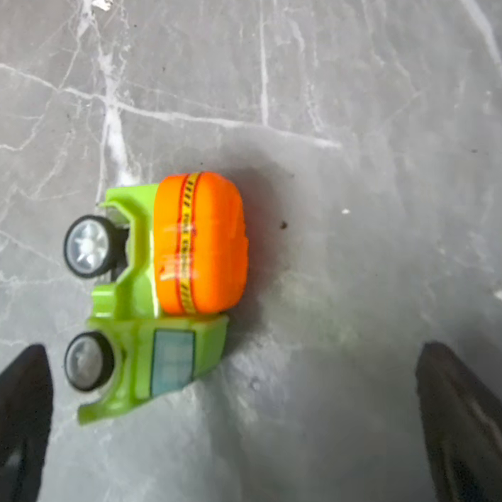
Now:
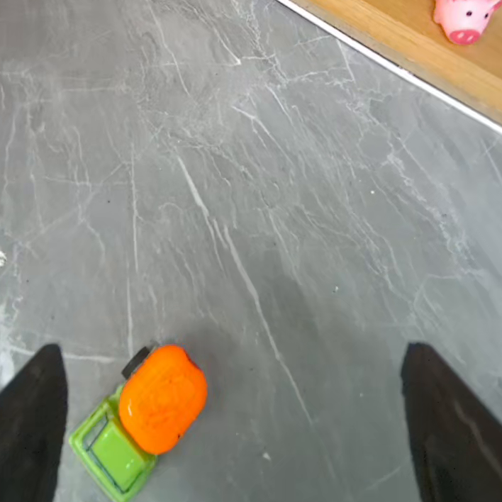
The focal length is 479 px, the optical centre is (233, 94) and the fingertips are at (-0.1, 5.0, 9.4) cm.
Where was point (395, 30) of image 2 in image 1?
out of view
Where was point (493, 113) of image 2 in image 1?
out of view
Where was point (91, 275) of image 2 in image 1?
[211, 13]
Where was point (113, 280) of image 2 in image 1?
[241, 18]
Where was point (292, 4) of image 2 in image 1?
out of view
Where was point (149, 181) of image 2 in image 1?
out of view
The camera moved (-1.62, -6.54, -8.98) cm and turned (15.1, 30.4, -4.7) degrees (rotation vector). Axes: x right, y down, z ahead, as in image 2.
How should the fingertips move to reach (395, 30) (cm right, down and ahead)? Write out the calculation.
Same point in image 1: out of view, so can't triangulate
Estimated depth: about 29.2 cm
Right of the camera: about 9.9 cm
Down from the camera: about -3.6 cm
From the fingertips = (right, down, depth) - fingertips = (9.9, -3.6, 29.2) - (-0.1, 5.0, 9.4) = (10.0, -8.6, 19.8) cm
Between the fingers? no
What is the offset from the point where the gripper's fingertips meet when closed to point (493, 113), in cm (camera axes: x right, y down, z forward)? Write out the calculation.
Same point in image 1: out of view, so can't triangulate
Estimated depth: about 27.7 cm
Right of the camera = (x - centre x) * depth / focal length = (493 - 233) * 27.7 / 479 = 15.0 cm
Down from the camera = (y - centre y) * depth / focal length = (113 - 94) * 27.7 / 479 = 1.1 cm
From the fingertips = (right, down, depth) - fingertips = (15.0, 1.1, 27.7) - (-0.1, 5.0, 9.4) = (15.1, -3.9, 18.3) cm
Between the fingers? no
